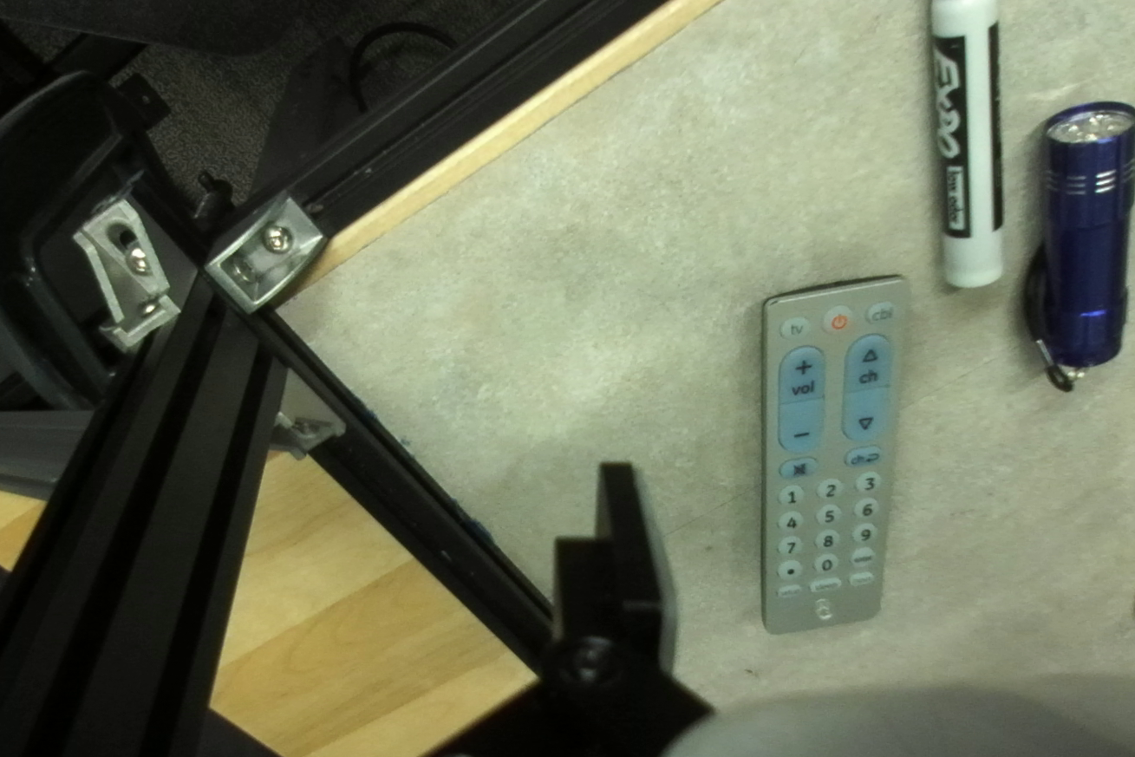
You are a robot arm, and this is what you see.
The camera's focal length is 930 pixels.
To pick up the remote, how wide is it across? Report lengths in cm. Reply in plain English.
I'd put it at 4.8 cm.
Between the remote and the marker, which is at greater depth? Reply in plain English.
The remote is further away.
